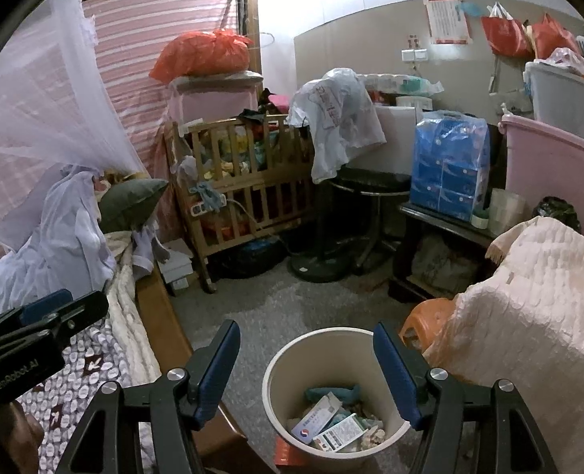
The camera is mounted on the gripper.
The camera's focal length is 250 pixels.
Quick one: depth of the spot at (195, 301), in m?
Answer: 1.138m.
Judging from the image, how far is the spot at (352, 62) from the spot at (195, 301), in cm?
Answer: About 183.7cm.
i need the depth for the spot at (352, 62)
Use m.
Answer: Roughly 1.412m from the viewpoint.
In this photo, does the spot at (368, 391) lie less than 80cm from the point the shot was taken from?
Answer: yep
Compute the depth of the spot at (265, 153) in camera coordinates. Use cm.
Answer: It's roughly 117.7cm from the lens.
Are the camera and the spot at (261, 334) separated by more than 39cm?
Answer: yep
